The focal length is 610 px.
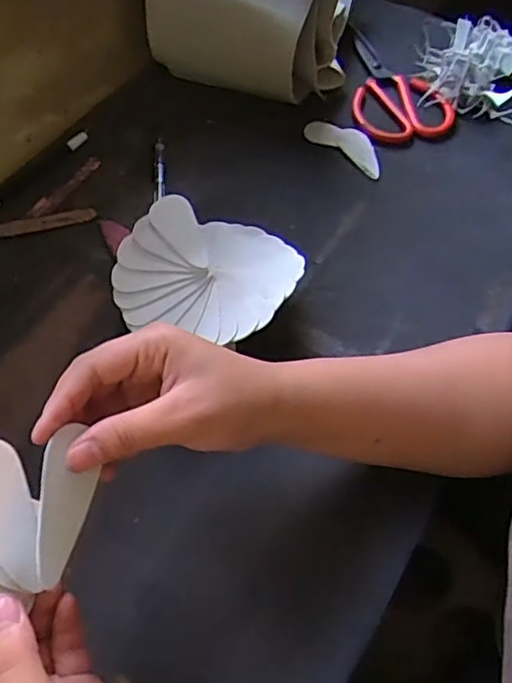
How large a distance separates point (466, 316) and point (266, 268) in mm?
166

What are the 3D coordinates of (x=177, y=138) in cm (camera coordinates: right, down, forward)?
(-7.7, -19.9, 60.2)

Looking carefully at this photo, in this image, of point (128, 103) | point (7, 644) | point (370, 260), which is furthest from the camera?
point (128, 103)

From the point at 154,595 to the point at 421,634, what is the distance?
0.921 feet

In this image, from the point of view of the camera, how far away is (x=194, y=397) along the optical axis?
290 millimetres

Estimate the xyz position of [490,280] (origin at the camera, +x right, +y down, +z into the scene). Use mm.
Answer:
(196, -51, 509)

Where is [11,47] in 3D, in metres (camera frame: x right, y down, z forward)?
(-0.203, -0.244, 0.513)

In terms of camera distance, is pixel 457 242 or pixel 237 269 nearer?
pixel 237 269

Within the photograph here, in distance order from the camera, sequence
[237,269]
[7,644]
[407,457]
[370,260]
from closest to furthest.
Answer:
[7,644]
[407,457]
[237,269]
[370,260]

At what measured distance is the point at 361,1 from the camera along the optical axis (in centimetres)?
73.6

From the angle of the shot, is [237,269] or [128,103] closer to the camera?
[237,269]

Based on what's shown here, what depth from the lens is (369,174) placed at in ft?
1.911

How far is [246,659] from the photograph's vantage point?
0.355 metres

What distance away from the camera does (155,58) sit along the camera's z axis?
0.646m

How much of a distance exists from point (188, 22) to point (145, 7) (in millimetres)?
48

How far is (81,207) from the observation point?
542mm

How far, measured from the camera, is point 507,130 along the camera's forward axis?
0.627 meters

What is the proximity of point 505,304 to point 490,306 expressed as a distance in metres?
0.012

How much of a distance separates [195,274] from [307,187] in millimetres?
177

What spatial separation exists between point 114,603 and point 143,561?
2.8 centimetres

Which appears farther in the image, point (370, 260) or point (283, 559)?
point (370, 260)

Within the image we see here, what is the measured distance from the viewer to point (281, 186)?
55.7cm

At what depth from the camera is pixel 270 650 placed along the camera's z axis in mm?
357
